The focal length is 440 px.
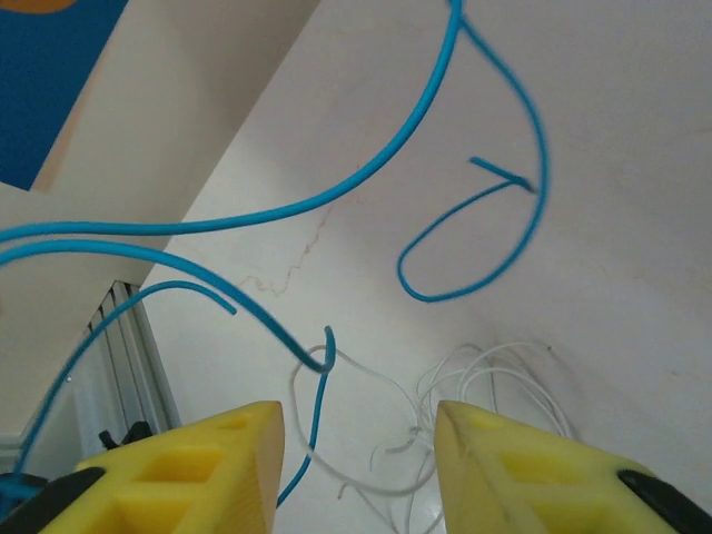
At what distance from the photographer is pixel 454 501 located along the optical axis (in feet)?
0.258

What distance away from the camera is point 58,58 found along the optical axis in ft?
1.310

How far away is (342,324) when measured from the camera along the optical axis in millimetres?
294

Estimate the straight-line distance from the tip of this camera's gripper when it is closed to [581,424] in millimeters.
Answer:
141

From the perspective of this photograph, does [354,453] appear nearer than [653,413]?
No

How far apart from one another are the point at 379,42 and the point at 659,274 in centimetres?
27.1

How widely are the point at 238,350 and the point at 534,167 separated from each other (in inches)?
10.14

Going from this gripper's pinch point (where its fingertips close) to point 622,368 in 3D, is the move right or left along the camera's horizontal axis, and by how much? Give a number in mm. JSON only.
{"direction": "right", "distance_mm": 113}

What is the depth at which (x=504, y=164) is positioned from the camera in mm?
249

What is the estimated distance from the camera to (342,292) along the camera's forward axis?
0.990 feet

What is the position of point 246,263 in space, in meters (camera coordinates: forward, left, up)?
(0.384, 0.094, 0.003)

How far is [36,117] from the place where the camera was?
0.415 m

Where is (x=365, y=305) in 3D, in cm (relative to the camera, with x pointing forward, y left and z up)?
(28.5, -0.8, -2.5)

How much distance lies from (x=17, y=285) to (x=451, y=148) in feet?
1.652

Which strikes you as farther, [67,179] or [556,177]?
[67,179]

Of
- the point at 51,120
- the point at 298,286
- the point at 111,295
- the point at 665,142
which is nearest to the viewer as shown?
the point at 665,142

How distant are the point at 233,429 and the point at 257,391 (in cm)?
26.3

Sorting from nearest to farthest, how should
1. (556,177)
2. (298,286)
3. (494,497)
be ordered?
(494,497)
(556,177)
(298,286)

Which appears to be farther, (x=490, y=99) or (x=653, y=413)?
(x=490, y=99)

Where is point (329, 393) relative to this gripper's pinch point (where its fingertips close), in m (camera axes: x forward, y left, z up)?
(0.190, 0.017, -0.048)

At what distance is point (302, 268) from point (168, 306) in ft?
0.648

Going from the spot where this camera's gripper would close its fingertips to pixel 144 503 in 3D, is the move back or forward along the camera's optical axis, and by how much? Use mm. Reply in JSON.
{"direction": "back", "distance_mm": 34}

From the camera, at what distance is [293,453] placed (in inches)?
11.39

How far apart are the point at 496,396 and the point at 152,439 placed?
180 mm

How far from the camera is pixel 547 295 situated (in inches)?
8.40

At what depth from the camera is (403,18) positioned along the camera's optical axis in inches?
13.47

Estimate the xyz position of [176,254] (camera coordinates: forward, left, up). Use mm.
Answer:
(472, 192, 14)
